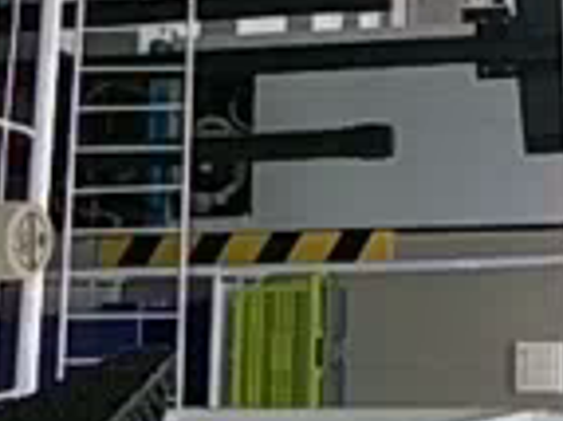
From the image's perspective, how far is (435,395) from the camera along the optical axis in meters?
2.103

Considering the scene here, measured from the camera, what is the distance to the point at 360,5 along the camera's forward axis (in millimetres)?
1770

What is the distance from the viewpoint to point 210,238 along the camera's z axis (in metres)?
2.343

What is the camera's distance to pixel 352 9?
69.93 inches

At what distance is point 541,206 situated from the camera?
209.3 cm

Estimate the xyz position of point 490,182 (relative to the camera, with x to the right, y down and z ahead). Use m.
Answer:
(0.528, -0.066, 2.139)

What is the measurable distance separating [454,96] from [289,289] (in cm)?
68.3

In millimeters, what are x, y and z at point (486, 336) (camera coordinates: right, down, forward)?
(498, 312, 2075)

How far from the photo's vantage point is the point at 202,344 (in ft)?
6.534

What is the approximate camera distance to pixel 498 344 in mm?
2061

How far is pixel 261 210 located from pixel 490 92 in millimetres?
676

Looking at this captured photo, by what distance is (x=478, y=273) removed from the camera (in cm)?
209.8

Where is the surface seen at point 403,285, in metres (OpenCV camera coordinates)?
(0.307, 0.188, 2.162)

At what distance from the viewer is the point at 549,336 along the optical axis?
2.020 meters

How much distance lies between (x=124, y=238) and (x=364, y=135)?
0.875 m
